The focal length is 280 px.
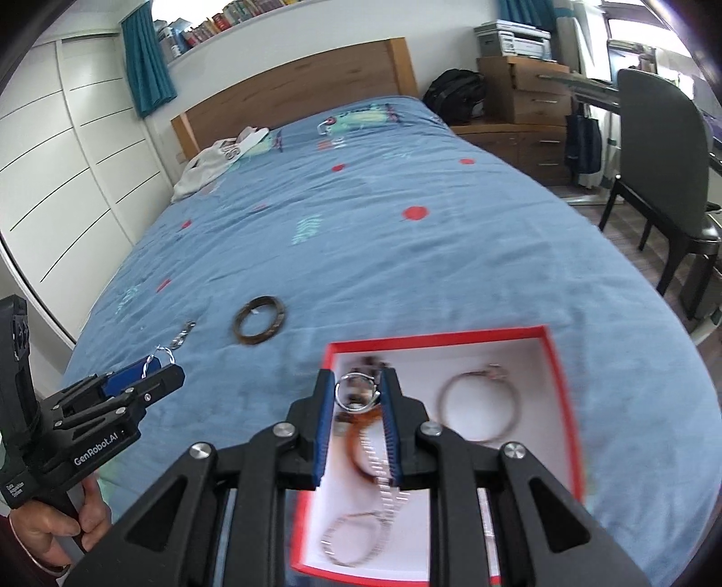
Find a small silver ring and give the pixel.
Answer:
(357, 392)

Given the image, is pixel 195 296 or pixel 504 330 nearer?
pixel 504 330

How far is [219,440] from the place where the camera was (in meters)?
0.24

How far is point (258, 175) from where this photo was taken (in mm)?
903

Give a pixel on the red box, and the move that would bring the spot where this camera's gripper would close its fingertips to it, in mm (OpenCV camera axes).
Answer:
[534, 391], offset (156, 41, 71)

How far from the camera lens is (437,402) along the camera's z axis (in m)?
0.23

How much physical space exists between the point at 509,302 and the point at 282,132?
53.56 inches

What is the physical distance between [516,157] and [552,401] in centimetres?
161.3

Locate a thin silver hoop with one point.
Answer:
(478, 404)

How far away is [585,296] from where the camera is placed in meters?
0.24

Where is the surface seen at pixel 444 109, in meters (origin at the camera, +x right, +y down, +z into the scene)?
(0.473, -1.047, 1.170)

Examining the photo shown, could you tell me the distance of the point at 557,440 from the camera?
0.16 m

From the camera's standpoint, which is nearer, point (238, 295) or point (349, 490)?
point (349, 490)

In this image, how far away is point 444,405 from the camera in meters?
0.22

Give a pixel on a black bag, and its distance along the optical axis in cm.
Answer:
(455, 95), 110.6 cm

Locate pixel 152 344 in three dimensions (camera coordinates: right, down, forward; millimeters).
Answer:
(-353, 69, 381)

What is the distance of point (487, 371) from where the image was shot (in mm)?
227

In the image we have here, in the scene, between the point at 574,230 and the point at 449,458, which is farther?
the point at 574,230

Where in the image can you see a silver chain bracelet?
[384,474]

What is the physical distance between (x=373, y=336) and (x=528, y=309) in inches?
6.75

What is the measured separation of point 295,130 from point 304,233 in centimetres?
101.0

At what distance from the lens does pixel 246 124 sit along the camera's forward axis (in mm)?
1361

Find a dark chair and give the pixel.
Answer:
(663, 148)
